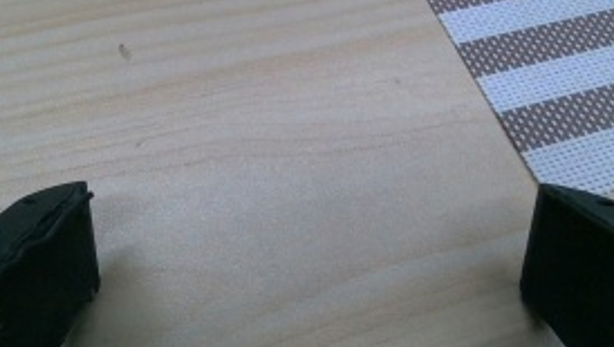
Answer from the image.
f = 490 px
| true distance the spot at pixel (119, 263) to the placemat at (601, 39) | 13.4 centimetres |
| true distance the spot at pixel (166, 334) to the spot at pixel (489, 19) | 11.5 centimetres |
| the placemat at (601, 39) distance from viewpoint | 13.6 centimetres |
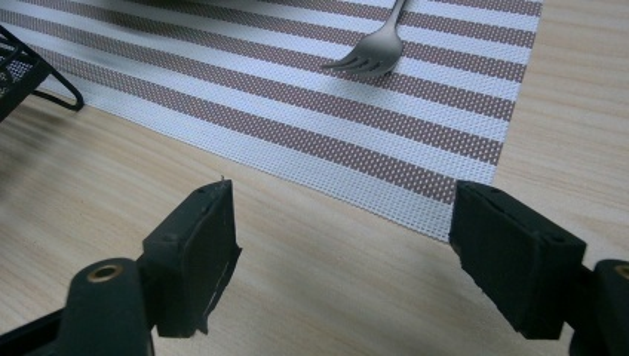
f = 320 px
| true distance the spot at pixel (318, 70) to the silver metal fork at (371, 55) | 2.8 centimetres |
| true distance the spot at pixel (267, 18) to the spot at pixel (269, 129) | 8.2 centimetres |
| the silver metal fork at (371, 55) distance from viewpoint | 15.6 centimetres |
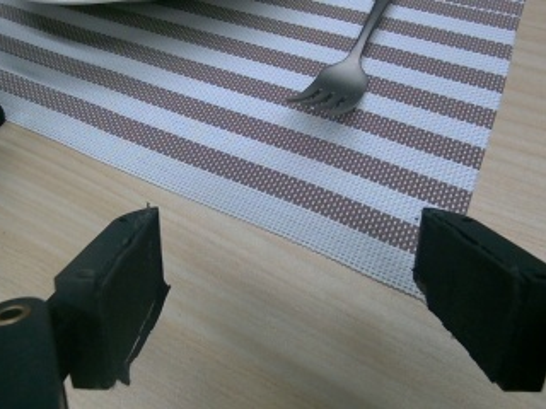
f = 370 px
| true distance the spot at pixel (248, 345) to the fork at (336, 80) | 12.1 centimetres |
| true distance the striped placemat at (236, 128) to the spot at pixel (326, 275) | 7.7 centimetres |
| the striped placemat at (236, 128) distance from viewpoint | 16.6 centimetres |
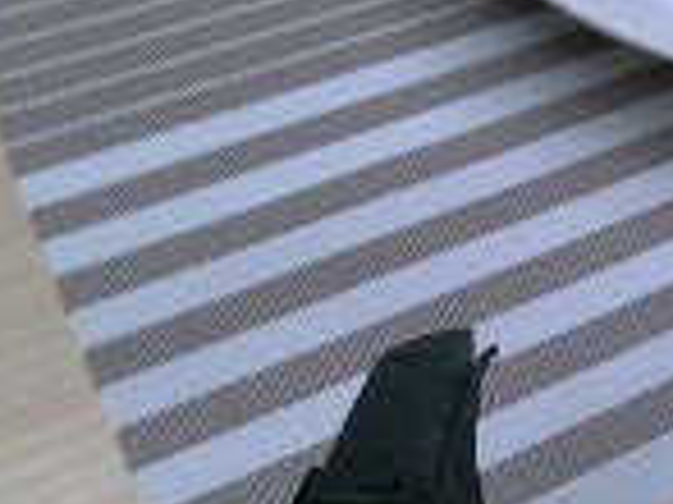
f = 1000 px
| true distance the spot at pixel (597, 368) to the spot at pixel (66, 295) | 12.4 centimetres |
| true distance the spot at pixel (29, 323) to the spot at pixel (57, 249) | 2.1 centimetres |
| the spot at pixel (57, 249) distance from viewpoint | 25.7 centimetres |
